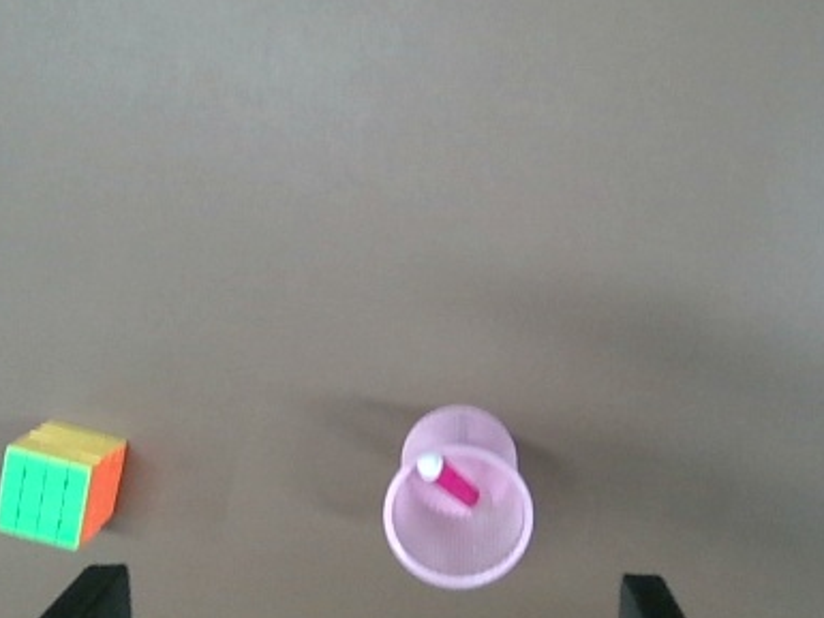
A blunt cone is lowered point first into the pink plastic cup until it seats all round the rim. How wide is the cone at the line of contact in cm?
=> 8 centimetres
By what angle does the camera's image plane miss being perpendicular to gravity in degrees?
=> 10°
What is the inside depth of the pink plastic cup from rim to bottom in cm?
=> 9 centimetres
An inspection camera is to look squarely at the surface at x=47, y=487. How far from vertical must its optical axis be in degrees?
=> 1°
